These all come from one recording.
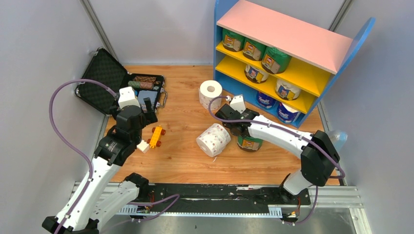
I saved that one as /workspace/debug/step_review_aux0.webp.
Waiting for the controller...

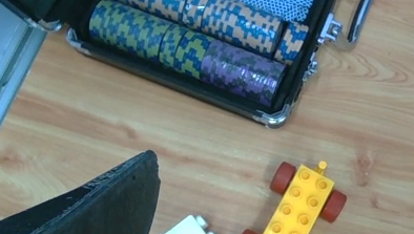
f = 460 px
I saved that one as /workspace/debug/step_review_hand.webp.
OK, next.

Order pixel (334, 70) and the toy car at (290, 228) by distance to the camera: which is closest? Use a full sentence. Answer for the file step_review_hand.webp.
The nearer to the camera, of pixel (334, 70) and the toy car at (290, 228), is the toy car at (290, 228).
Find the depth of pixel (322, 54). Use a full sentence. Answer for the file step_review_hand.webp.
Along the camera's viewing axis, pixel (322, 54) is 427 millimetres out.
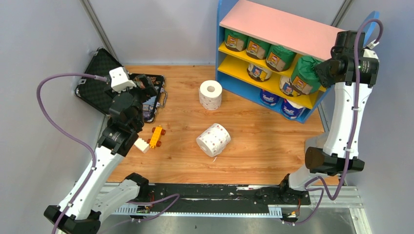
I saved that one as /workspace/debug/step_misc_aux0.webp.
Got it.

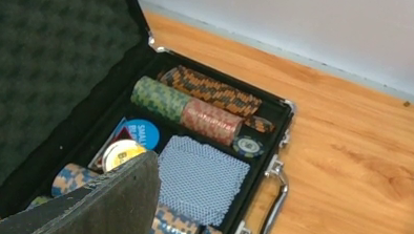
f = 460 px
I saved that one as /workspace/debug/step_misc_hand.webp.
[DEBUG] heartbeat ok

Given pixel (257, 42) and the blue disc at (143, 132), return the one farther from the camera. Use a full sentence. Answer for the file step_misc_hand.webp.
Of pixel (257, 42) and the blue disc at (143, 132), the one farther from the camera is pixel (257, 42).
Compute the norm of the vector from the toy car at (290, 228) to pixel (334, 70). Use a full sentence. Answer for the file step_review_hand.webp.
Taking depth into account, the toy car at (290, 228) and pixel (334, 70) are 158 millimetres apart.
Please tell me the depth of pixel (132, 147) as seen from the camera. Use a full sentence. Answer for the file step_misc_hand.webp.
Along the camera's viewing axis, pixel (132, 147) is 544 millimetres out.
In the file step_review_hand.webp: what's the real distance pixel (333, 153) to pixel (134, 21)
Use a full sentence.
The vector from pixel (333, 153) to pixel (134, 21) has a length of 209 millimetres.
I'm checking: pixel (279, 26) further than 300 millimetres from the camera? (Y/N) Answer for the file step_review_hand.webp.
Y
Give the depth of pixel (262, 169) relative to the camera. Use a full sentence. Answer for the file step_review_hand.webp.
The depth of pixel (262, 169) is 400 millimetres.
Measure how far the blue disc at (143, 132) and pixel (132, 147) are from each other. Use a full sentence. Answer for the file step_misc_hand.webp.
The segment joining the blue disc at (143, 132) and pixel (132, 147) has a length of 28 millimetres.
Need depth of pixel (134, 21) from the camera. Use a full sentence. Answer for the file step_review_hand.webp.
From where the picture was taken, pixel (134, 21) is about 406 millimetres away.
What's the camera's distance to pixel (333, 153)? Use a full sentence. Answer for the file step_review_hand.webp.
The image puts pixel (333, 153) at a depth of 396 millimetres.
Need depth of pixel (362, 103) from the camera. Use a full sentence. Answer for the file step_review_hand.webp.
The depth of pixel (362, 103) is 407 millimetres.
